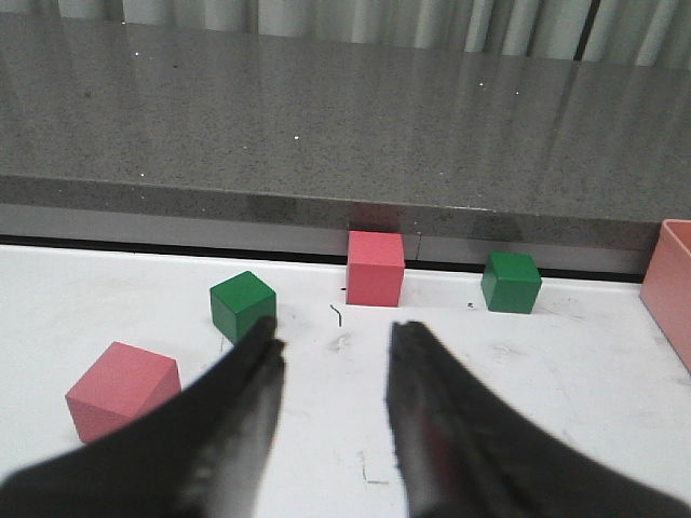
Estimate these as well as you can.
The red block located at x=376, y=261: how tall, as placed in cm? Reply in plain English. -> I'd say 6.1 cm.
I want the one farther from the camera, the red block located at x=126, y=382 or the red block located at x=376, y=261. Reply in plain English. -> The red block located at x=376, y=261 is further away.
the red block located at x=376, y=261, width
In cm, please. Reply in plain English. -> Roughly 5.9 cm.
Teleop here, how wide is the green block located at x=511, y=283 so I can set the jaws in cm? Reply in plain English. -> It's about 6.7 cm across.
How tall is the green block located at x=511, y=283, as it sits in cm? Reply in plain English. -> It stands 5.0 cm high.
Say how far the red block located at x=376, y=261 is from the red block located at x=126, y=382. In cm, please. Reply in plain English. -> Around 26.5 cm, point to point.
